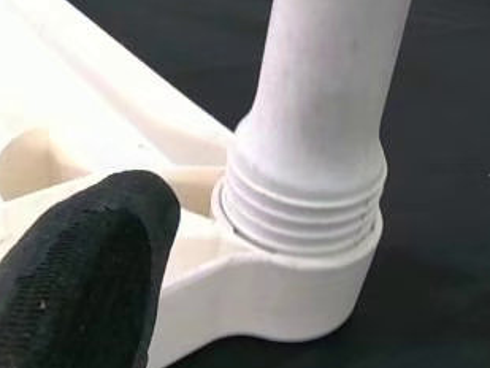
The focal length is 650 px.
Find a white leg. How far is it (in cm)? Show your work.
Position in the image: (305, 176)
Edge pixels: (265, 55), (389, 81)
Size in the image = sqrt((389 - 265)^2 + (81 - 55)^2) = 127 px
True size: about 3.4 cm
Depth = focal length * true size / size in the image = 650 * 3.4 / 127 = 17.4 cm
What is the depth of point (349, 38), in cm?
15.8
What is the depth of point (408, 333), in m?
0.217
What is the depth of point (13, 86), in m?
0.282
